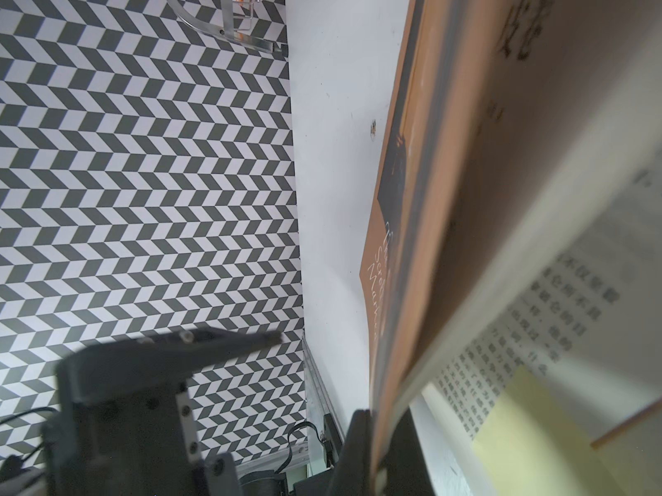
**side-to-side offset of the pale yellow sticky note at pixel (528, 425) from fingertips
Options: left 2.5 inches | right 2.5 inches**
right 2.5 inches

